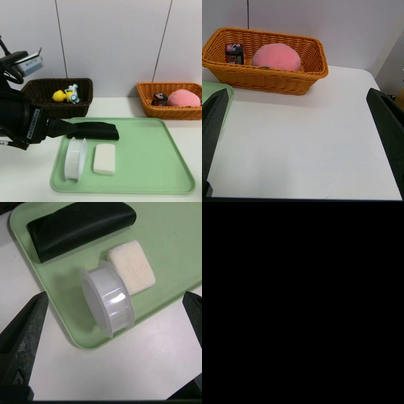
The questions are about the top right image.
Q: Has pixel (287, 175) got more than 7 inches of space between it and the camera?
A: yes
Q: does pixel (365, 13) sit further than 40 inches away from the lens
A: no
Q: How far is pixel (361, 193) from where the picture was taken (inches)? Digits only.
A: 12.3
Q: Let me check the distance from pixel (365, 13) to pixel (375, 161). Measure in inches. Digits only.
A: 14.7
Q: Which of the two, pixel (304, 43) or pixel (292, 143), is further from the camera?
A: pixel (304, 43)
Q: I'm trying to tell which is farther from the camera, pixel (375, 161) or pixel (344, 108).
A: pixel (344, 108)
